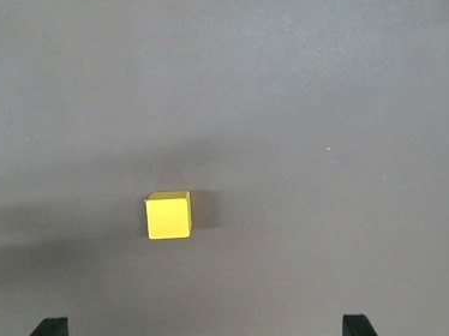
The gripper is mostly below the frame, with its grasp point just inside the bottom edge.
Prompt: The gripper tips — how far from the yellow block at x=169, y=215?
Response: 40.4 cm.

